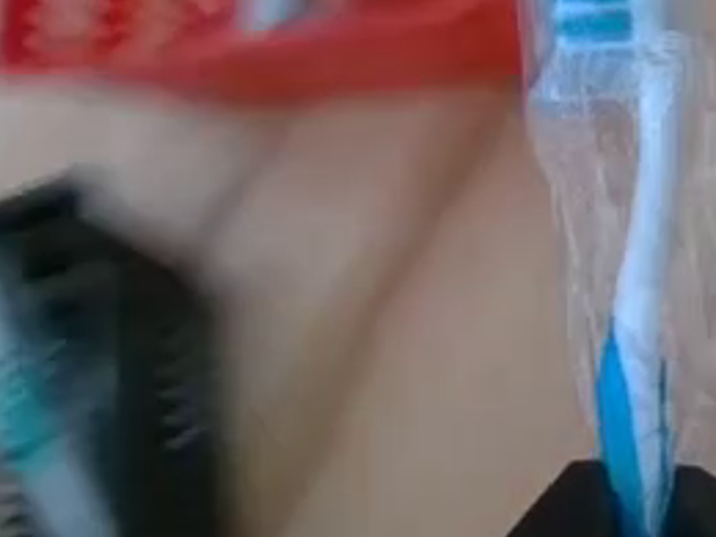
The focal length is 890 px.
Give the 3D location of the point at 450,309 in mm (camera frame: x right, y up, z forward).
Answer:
(25, -11, 233)

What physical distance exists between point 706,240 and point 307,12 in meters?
0.14

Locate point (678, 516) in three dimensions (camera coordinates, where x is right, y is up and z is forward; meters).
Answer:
(0.032, -0.025, 0.085)

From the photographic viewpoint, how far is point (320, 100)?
0.27m

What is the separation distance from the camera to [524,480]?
21.3cm

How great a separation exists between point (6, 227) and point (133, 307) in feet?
0.14

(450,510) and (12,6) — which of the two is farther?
(12,6)

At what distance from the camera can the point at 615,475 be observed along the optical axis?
95mm

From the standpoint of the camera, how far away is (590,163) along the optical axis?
120 millimetres

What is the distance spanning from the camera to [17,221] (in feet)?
0.84

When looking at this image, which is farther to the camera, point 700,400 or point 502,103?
point 502,103

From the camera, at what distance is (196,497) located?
24.6cm

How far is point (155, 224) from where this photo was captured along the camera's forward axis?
302 millimetres

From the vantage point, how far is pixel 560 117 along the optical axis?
123mm

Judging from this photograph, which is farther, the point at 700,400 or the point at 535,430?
the point at 535,430

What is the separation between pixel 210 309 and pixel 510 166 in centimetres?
9.9

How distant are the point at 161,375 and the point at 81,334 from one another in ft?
0.07
